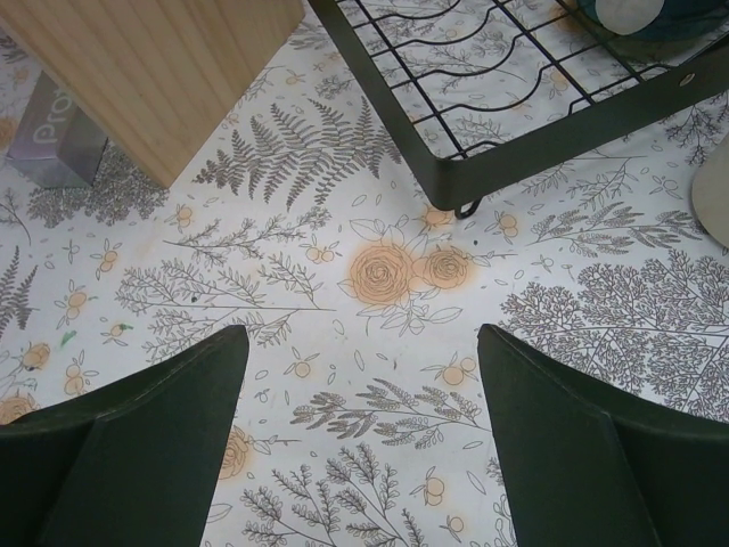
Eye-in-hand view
**Question:** I want the depth gap: how far behind the point at (514, 230) is the point at (253, 109)? Tell me briefly.
**Answer:** By about 70mm.

**Question:** Tell me the distance between the camera and the point at (574, 194). Tell me briefly.
**Answer:** 291mm from the camera.

**Question:** Could you work out the distance between the point at (354, 512) and the point at (574, 194)? Tell me briefly.
**Answer:** roughly 235mm

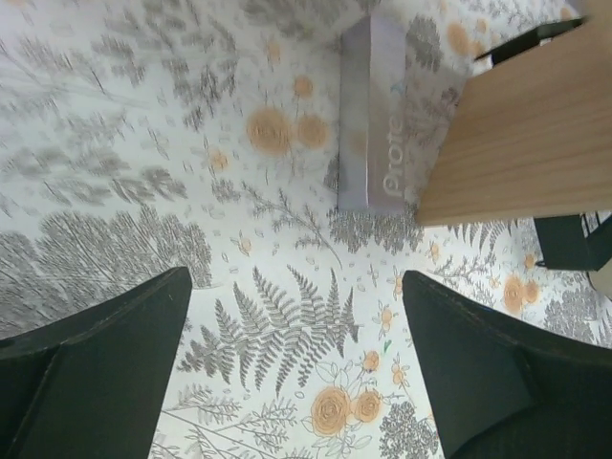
**Question:** I want the depth gap: how far behind the point at (178, 144) is the point at (531, 237)? Tell me briefly.
**Answer:** By about 224mm.

**Question:** Tell me the distance between the camera and the point at (598, 294). Tell me briefly.
**Answer:** 575mm from the camera.

**Question:** Could you work out the distance between the point at (598, 294) and the point at (422, 107)? Tell me briefly.
**Answer:** roughly 442mm

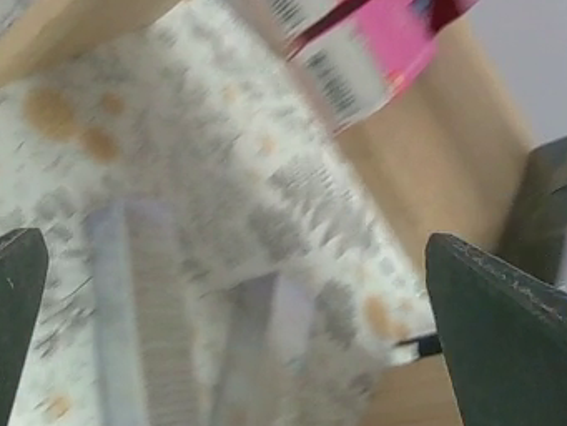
**Question:** Tell me the distance between the camera and the point at (363, 89). Tell me briefly.
**Answer:** 246mm from the camera.

**Question:** Could you work out the distance between the point at (50, 425) and the point at (112, 388)? Tell me briefly.
**Answer:** roughly 39mm

